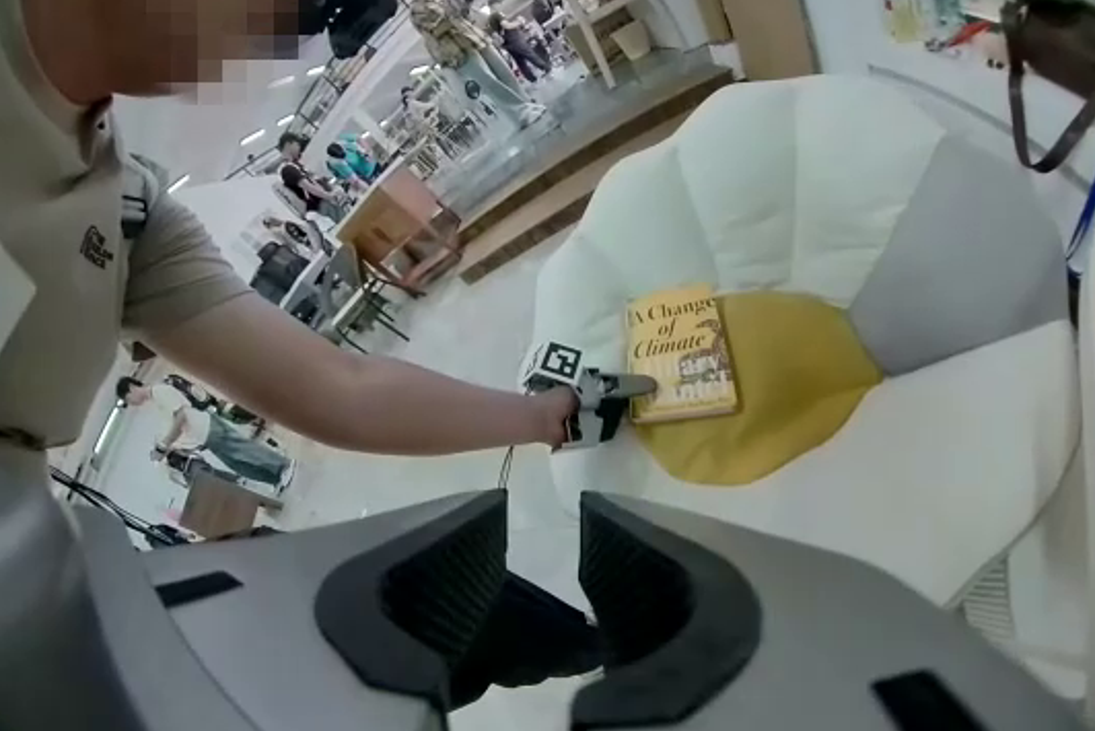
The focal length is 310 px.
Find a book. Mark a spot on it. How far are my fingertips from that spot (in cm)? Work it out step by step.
Where the fingertips would meet: pixel (534, 491), depth ≈ 10.7 cm
Book: pixel (682, 355), depth ≈ 48.6 cm
Ahead = object depth - fingertip depth = 48.6 - 10.7 = 37.9 cm
Right of the fingertips ≈ 21.7 cm
Down from the fingertips ≈ -3.7 cm
Distance = √(ahead² + right² + down²) = √(37.9² + 21.7² + (-3.7)²) = 43.8 cm
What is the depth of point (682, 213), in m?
0.56
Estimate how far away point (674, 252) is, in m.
0.58
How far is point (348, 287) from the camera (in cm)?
204.7
